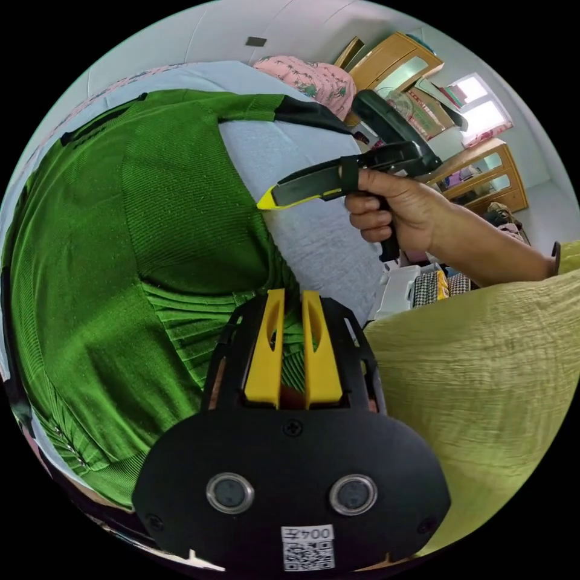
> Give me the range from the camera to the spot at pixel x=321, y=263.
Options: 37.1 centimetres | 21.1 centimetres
21.1 centimetres
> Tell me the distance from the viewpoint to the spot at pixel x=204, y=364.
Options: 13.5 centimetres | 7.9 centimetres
13.5 centimetres
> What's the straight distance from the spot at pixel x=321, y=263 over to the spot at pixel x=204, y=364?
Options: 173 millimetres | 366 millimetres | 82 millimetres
173 millimetres
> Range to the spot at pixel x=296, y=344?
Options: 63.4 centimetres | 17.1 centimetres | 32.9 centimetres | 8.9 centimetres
17.1 centimetres
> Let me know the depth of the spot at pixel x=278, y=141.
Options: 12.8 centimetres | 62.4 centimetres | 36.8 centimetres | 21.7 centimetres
21.7 centimetres
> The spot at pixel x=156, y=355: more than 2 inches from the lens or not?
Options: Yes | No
Yes
